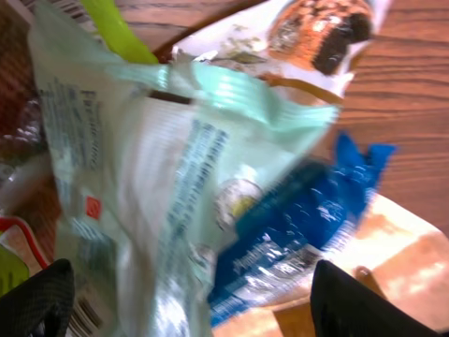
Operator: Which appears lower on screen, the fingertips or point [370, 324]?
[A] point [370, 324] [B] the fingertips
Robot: A
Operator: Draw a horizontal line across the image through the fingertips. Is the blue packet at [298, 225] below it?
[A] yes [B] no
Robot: B
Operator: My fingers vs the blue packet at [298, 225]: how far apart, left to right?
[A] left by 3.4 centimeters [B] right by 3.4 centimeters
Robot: B
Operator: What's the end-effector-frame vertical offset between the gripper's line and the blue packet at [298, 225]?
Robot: Up by 1.8 centimeters
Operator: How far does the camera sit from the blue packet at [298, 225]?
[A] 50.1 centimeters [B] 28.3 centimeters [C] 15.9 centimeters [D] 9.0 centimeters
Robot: D
